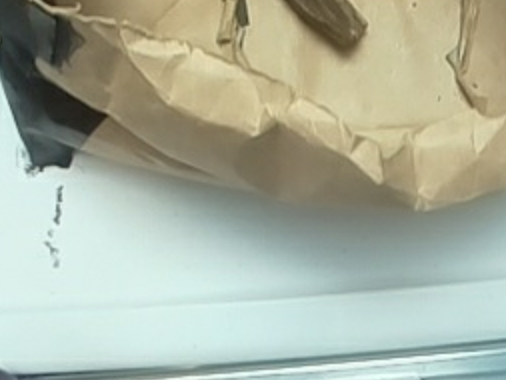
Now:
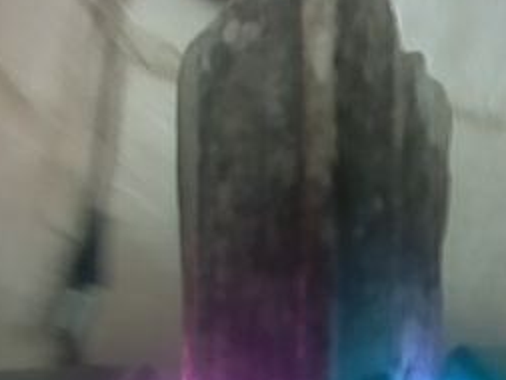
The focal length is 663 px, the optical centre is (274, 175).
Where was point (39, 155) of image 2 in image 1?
out of view
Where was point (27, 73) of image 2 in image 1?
out of view
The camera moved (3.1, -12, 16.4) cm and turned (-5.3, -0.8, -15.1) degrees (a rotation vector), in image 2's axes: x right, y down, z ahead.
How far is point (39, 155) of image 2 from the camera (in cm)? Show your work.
Match in image 1: out of view, so can't triangulate
Estimated depth: about 13.6 cm
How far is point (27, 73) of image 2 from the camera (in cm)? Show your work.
Match in image 1: out of view, so can't triangulate
Estimated depth: about 13.5 cm
